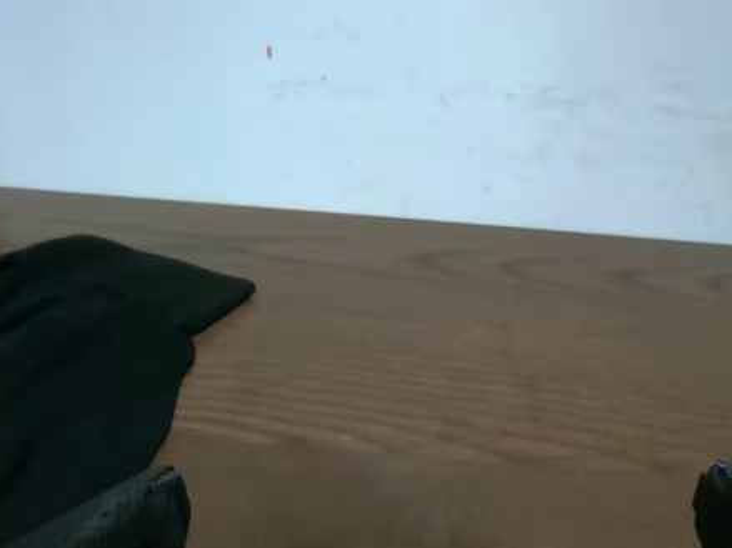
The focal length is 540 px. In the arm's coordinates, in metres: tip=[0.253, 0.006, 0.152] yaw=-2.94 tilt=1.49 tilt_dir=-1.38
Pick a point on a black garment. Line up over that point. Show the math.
Black garment: pixel (54, 380)
Going straight down, the gripper lands: below the image
Gap right in the image ≈ -0.233 m
Gap up in the image ≈ 0.201 m
Image right, in the arm's axes = (cos(yaw), sin(yaw)) = (cos(-2.94), sin(-2.94)) = (-0.980, -0.200)
Image up, in the arm's axes = (-sin(yaw), cos(yaw)) = (0.200, -0.980)
Move = gap right * image right + gap up * image up = -0.233 * (-0.980, -0.200) + 0.201 * (0.200, -0.980) = (0.269, -0.150) m
Goal = tip + move = (0.253, 0.006) + (0.269, -0.150) = (0.522, -0.144) m
Distance to move = sqrt(0.269^2 + (-0.150)^2) = 0.308 m
Already lined up (within 0.02 m)? 0.308 >= 0.02, so no
